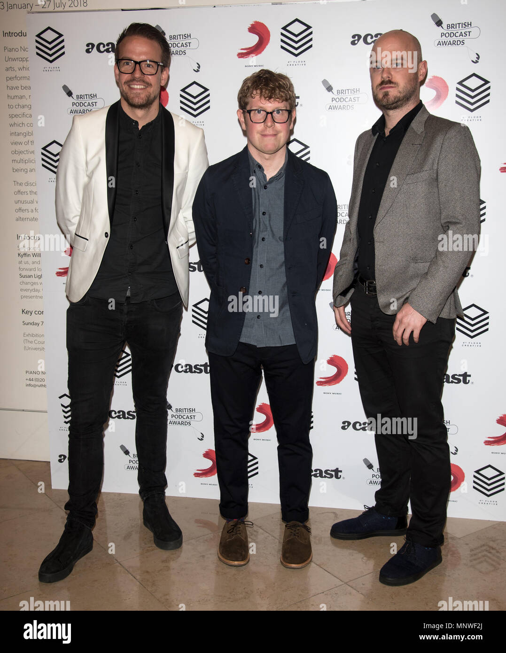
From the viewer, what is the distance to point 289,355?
2.64 m

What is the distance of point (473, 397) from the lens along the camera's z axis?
3166mm

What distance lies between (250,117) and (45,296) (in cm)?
170

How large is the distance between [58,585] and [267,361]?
1.37 m

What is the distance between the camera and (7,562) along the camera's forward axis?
2748 millimetres

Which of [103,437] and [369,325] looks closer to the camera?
[369,325]

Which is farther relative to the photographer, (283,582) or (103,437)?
(103,437)

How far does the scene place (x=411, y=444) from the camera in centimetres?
264

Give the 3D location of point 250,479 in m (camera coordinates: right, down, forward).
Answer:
(-0.01, 0.92, 3.44)

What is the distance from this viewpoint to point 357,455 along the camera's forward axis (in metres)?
3.31

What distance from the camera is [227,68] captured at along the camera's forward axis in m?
3.09

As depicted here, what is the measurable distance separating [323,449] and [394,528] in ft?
1.89

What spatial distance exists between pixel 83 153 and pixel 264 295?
3.53 ft

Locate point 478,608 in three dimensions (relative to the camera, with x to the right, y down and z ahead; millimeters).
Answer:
(956, 1197, 2438)

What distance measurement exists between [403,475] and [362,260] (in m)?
1.14

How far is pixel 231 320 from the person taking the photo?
2.63 m

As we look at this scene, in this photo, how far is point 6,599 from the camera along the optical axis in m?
2.46

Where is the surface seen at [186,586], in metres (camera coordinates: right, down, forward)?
(-0.30, 1.16, 2.57)

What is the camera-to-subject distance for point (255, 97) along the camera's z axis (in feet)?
8.27
